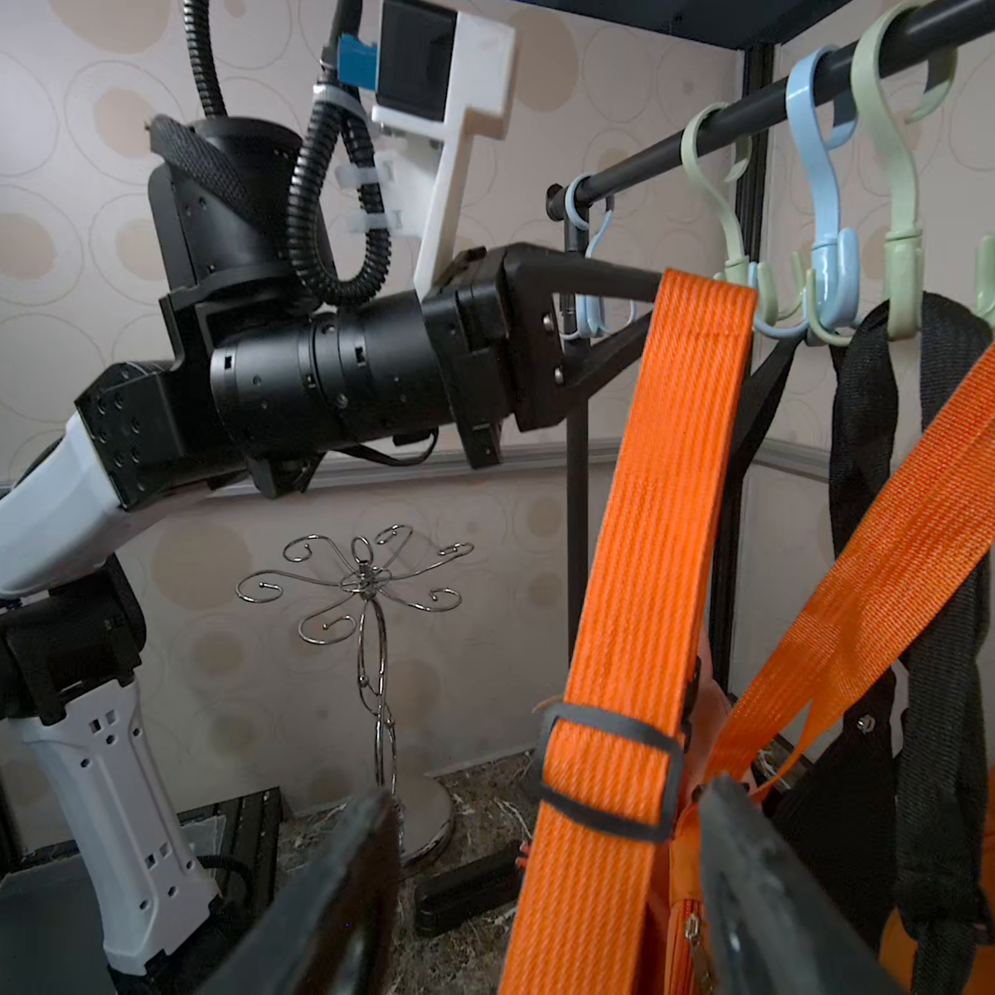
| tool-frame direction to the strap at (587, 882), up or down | Down |
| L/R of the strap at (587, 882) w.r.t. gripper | Right |
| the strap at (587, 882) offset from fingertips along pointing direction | 3.7cm |
